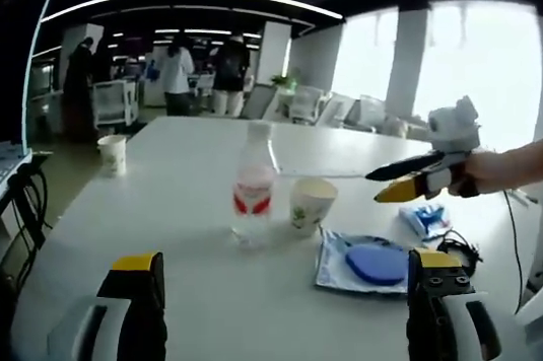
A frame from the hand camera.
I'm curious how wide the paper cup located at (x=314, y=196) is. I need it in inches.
Around 2.3 inches across.
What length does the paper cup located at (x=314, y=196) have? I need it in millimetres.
88 millimetres.
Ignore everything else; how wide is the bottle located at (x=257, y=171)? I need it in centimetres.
Looks like 4.3 centimetres.
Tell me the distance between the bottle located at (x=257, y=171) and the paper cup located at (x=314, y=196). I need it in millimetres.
It's about 118 millimetres.
